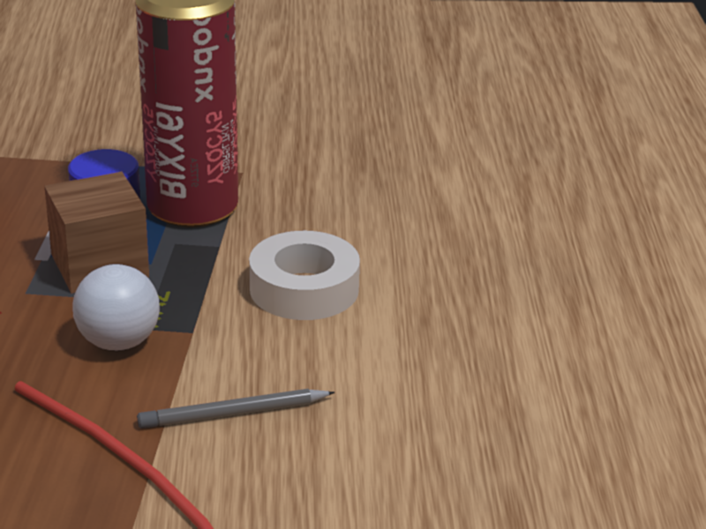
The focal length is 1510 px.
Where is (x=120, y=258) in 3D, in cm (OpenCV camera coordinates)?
(-12.4, -0.3, 80.1)

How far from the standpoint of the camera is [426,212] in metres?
0.882

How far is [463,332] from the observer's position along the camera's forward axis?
30.68 inches

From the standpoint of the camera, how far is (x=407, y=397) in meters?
0.732

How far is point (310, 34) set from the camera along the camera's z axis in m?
1.091

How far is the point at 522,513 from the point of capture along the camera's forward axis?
0.663 metres

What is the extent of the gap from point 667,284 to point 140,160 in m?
0.328

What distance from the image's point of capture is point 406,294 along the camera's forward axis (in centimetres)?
80.8

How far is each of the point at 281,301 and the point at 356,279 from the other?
0.042 meters

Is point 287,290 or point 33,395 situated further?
point 287,290

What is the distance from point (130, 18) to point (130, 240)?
1.168ft

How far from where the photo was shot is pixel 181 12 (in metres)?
0.787

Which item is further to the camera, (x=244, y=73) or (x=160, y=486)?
(x=244, y=73)

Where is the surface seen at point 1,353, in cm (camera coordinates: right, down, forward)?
(-17.6, 4.4, 75.4)

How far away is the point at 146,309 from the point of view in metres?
0.739

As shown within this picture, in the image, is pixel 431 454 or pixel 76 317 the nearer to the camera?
pixel 431 454

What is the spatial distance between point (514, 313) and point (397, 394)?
3.78 inches
